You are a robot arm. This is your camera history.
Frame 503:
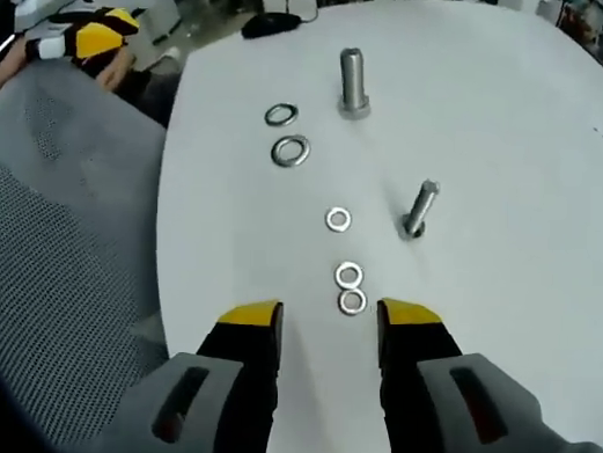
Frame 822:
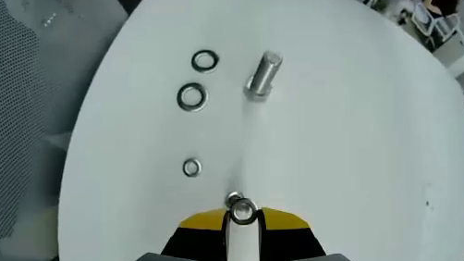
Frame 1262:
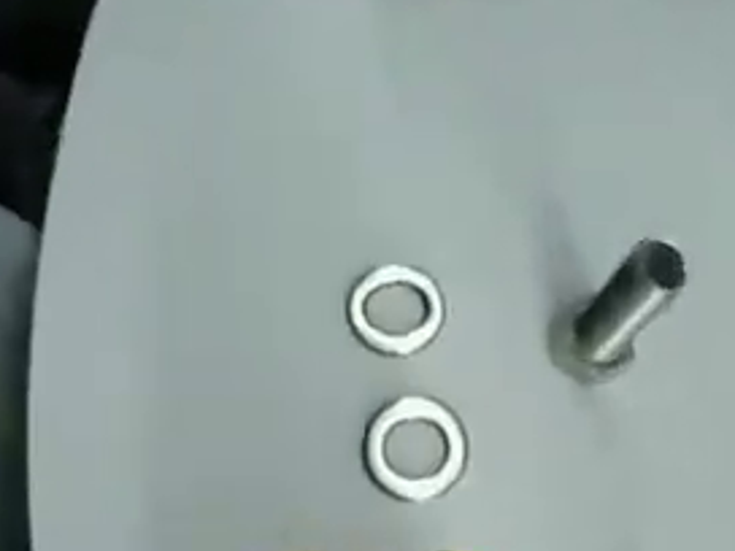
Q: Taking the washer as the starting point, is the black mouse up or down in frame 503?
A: up
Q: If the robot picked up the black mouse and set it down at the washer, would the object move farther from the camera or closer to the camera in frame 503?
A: closer
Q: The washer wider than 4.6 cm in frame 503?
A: no
